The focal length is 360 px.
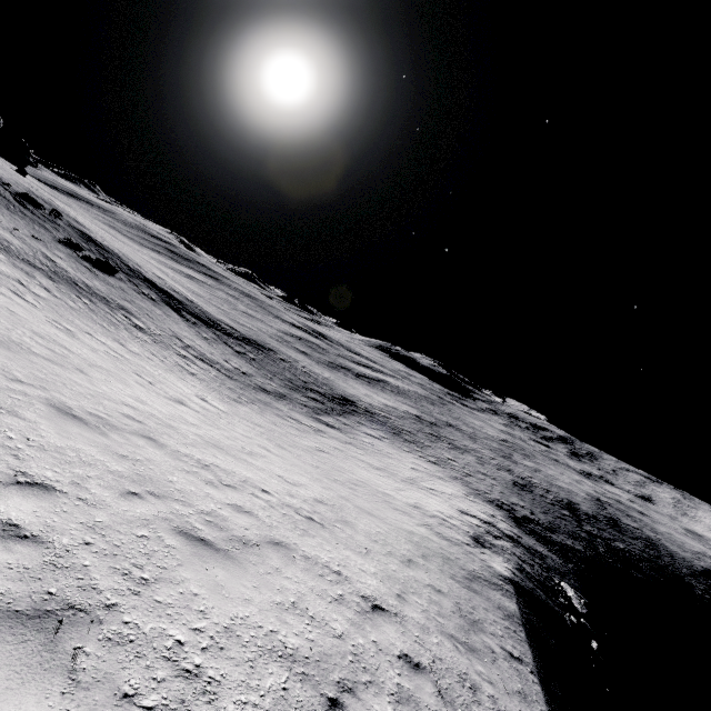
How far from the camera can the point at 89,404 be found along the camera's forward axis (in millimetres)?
8375

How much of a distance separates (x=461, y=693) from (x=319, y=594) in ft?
9.31

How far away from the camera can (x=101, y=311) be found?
2169cm

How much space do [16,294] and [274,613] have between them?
54.8ft

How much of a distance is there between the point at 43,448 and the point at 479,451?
55179 mm

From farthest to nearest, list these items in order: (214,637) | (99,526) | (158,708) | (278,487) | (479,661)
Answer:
(278,487), (479,661), (99,526), (214,637), (158,708)

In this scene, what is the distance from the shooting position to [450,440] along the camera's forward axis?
52.2 meters

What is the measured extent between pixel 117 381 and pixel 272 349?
37.3m

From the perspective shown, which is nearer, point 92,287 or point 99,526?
point 99,526

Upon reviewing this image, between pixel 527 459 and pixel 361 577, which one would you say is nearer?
pixel 361 577

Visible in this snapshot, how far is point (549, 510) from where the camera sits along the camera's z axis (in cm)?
4075

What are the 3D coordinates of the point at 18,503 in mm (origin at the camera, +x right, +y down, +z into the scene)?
(-3912, 1721, 4125)

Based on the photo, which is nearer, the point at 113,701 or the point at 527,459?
the point at 113,701

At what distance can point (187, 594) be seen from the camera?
427cm

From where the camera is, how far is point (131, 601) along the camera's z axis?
12.3ft

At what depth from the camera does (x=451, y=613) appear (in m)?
8.73

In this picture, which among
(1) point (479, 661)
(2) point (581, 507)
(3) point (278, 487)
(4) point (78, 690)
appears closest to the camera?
(4) point (78, 690)

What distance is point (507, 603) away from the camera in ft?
40.4

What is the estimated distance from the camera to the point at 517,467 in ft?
178

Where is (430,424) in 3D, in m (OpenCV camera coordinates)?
(12.14, 11.24, 57.53)

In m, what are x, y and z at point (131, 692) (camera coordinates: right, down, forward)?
(-1.83, 2.76, 2.91)

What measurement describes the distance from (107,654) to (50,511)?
6.84ft

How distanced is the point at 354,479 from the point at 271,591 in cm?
1317
